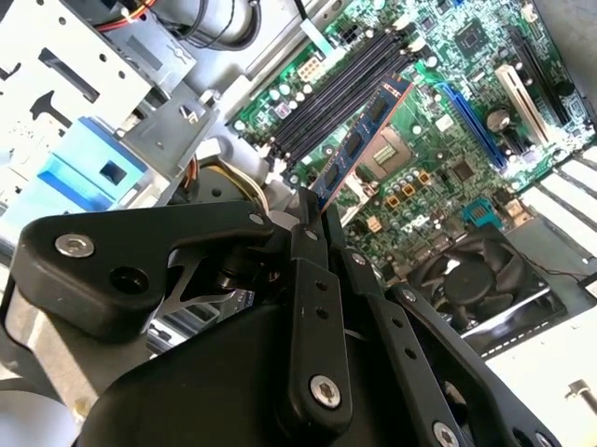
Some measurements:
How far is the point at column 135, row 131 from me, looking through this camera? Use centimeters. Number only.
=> 20.5
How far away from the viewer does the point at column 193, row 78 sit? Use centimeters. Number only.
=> 32.1
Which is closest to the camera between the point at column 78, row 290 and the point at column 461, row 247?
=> point at column 78, row 290
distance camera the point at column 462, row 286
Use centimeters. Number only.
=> 30.6
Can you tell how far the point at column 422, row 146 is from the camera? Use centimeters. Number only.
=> 34.5
